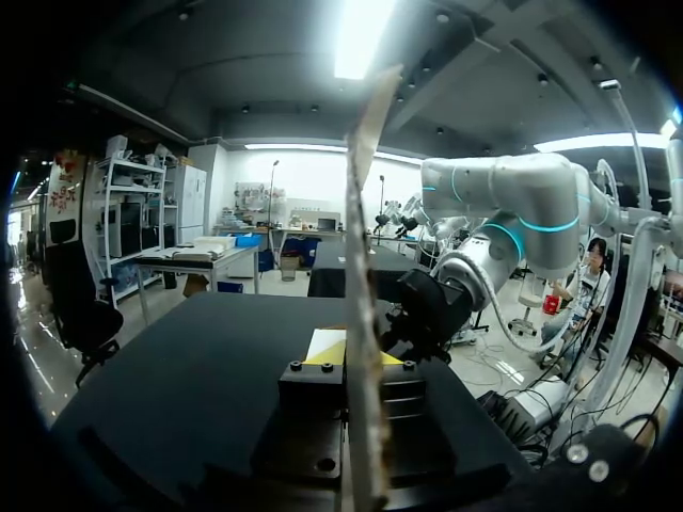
**Find the depth of the spot at pixel (274, 126).
Options: 2.0 m | 1.1 m | 3.7 m**
3.7 m

**Could you check if the spot at pixel (457, 342) is closer to the camera than 4 m?
Options: No | Yes**
Yes

**Tell me the distance from the camera to the spot at pixel (488, 127).
Options: 5.5 m | 3.2 m**
3.2 m

**Can you tell how far the spot at pixel (258, 186) is from the camera?
Options: 4.1 m | 2.1 m | 1.0 m | 8.4 m**
4.1 m

**Report the depth value at the spot at pixel (305, 227).
Options: 4.2 m | 8.9 m | 2.0 m**
4.2 m

**How far back from the lens is the spot at pixel (306, 260)?
Options: 4.1 m | 2.1 m**
4.1 m

